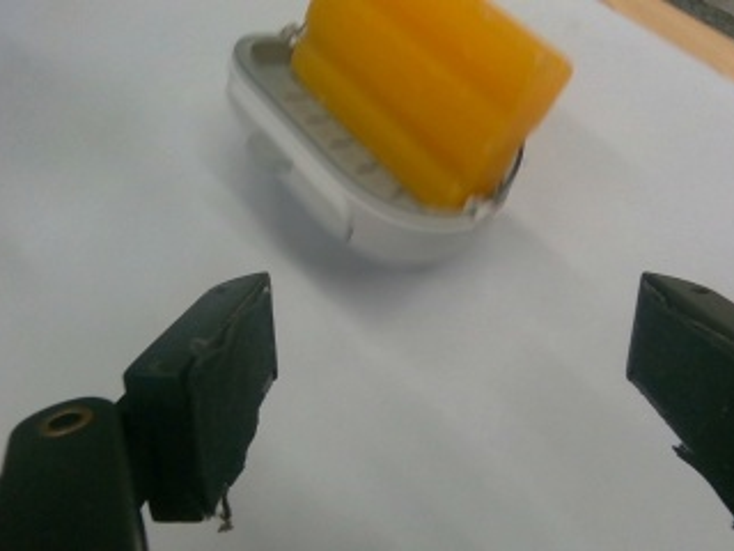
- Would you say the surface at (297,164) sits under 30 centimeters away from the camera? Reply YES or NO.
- YES
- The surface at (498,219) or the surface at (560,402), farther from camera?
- The surface at (498,219) is the farther one.
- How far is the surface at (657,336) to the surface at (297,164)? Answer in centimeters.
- 14.6 centimeters or so.
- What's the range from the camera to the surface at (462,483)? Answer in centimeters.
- The depth is 17.9 centimeters.
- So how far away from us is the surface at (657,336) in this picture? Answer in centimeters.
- Close to 8.4 centimeters.
